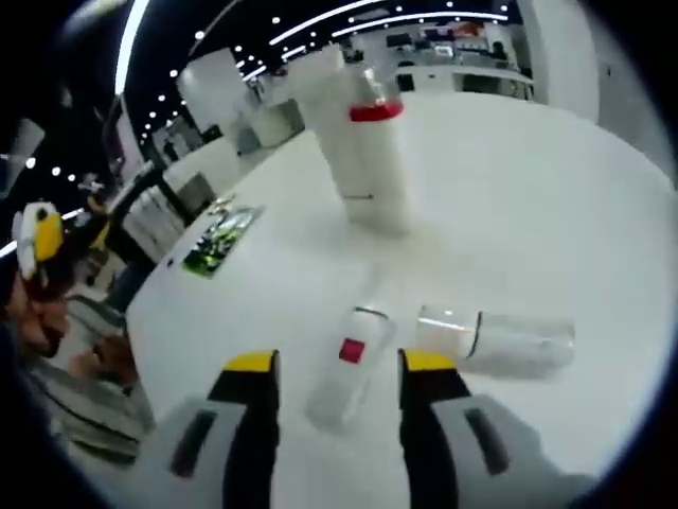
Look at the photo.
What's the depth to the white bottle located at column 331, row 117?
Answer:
The camera is 16.2 centimetres from the white bottle located at column 331, row 117.
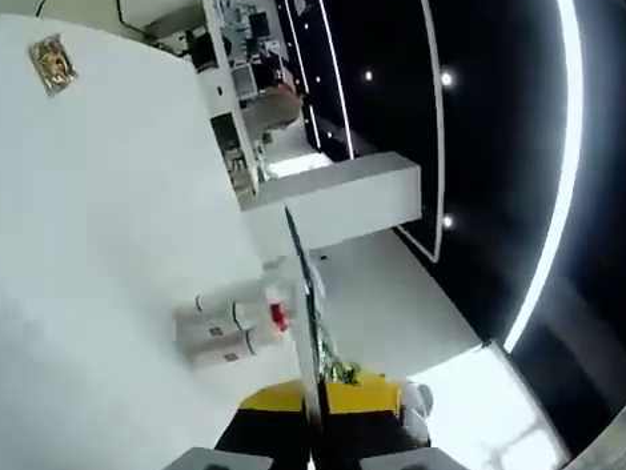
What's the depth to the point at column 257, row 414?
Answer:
The camera is 7.8 centimetres from the point at column 257, row 414.
